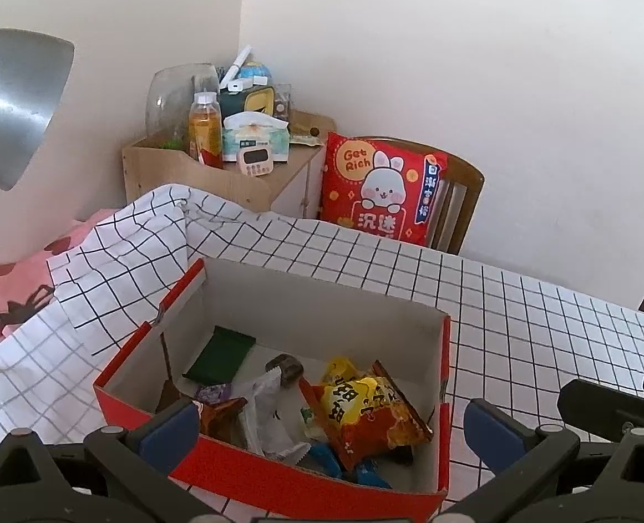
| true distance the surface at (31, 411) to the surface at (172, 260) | 12 in |
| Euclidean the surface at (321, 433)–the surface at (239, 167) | 24 in |
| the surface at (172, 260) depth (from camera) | 23 in |
